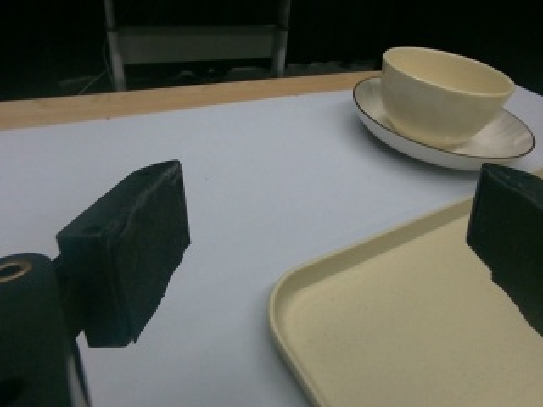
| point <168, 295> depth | 19.7 cm |
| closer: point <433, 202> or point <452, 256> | point <452, 256> |
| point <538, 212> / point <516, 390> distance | 14.1 cm |
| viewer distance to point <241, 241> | 23.3 cm |
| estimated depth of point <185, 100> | 43.0 cm |
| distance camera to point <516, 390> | 16.7 cm |
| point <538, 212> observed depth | 7.6 cm |
